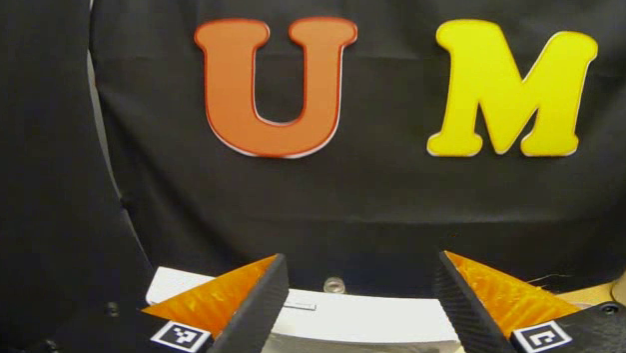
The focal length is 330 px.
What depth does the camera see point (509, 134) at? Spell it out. Fifty-one centimetres.
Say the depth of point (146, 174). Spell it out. Sixty-eight centimetres.
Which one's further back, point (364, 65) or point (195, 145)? Point (195, 145).
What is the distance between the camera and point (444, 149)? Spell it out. Fifty-five centimetres.
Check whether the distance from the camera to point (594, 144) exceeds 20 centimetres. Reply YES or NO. YES.
